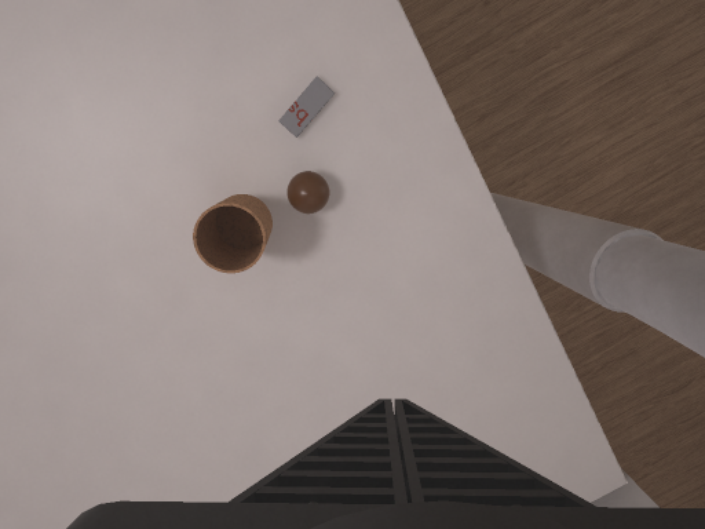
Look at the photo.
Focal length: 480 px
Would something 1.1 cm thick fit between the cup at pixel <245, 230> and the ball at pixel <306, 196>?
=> Yes
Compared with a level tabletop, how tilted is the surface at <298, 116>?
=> Approximately 0°
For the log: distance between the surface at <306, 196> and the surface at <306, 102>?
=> Approximately 8.8 cm
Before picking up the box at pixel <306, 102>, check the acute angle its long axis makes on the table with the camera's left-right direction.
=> Approximately 48°
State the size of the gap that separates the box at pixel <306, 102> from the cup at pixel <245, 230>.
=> Approximately 6.9 cm
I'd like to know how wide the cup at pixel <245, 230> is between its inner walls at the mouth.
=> Approximately 5.3 cm
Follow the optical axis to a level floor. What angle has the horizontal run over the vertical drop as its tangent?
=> Approximately 14°
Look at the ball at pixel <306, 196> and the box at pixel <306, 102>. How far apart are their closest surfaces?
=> Approximately 3.2 cm
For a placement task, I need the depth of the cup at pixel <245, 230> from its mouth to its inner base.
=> Approximately 8.2 cm
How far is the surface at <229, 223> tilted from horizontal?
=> Approximately 0°
